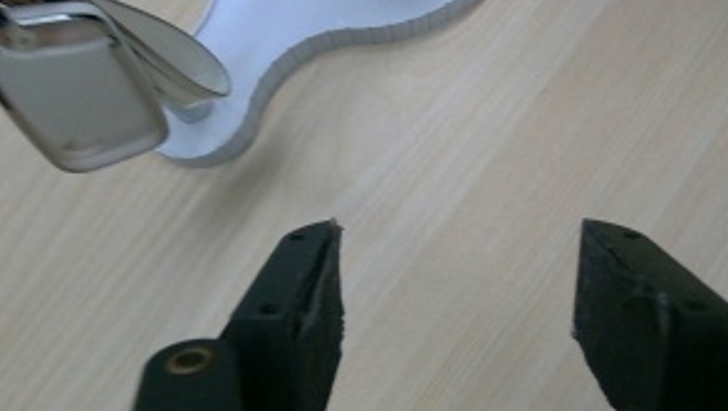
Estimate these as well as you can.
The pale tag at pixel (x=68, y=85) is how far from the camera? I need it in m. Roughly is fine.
0.17 meters
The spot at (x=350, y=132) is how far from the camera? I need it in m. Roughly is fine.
0.27 meters
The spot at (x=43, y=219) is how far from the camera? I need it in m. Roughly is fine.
0.29 meters
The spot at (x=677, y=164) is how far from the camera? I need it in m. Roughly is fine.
0.24 meters
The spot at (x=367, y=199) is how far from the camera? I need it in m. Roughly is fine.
0.26 meters
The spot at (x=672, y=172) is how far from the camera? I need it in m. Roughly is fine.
0.24 meters
